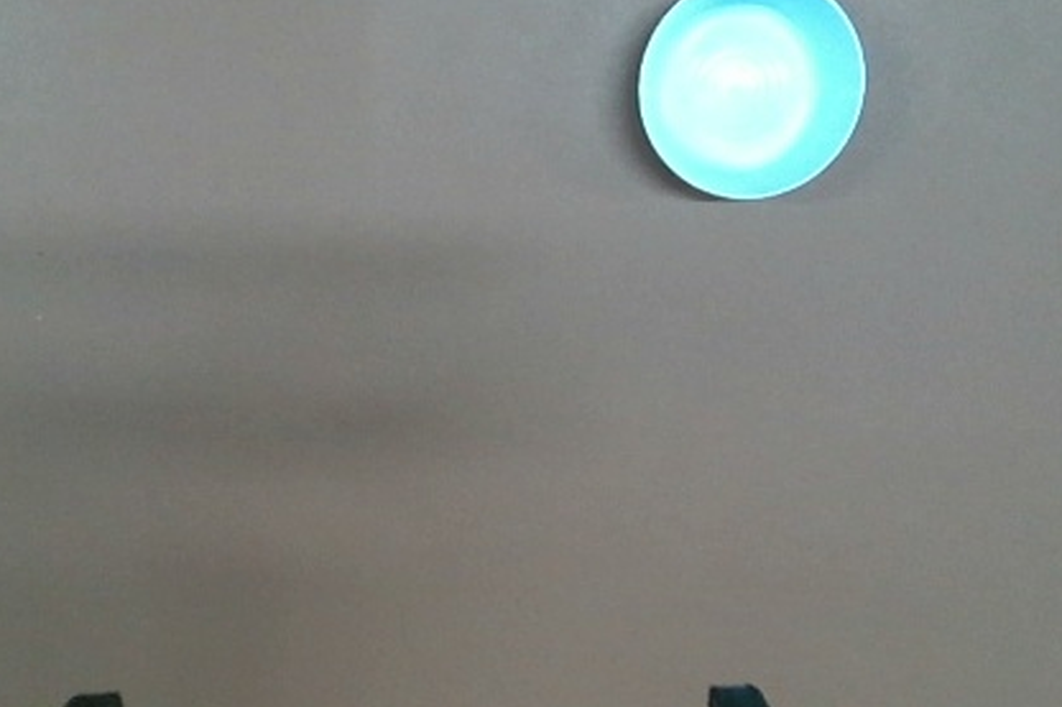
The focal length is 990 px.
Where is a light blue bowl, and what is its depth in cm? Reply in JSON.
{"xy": [751, 62], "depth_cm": 56.3}
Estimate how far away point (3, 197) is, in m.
0.610
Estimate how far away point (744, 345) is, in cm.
60.4
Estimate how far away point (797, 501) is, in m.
0.624
